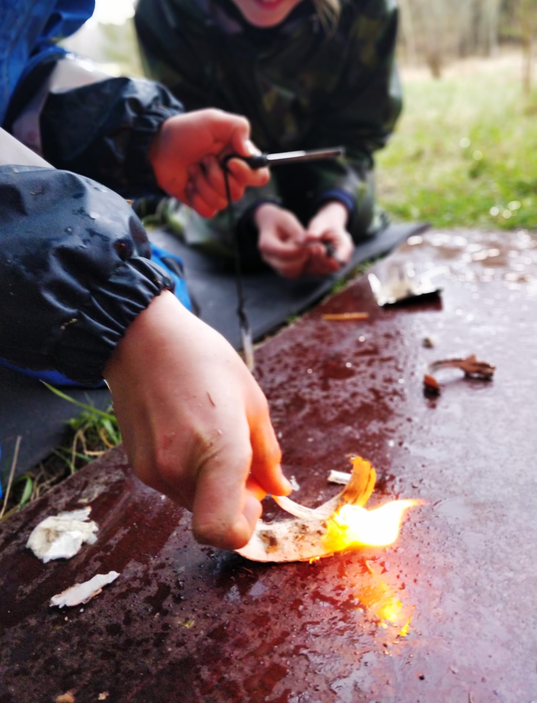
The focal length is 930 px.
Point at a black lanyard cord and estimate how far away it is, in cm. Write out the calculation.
Location: (239, 276)
Edges: (226, 158), (249, 369)
Apparent size = √((249 − 226)² + (369 − 158)²) = 212 px
Physical size ≈ 22.0 cm
Distance = focal length × physical size / apparent size = 930 × 22.0 / 212 = 96.5 cm
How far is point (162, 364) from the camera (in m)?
0.605
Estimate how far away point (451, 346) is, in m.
0.940
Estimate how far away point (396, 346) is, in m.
0.958
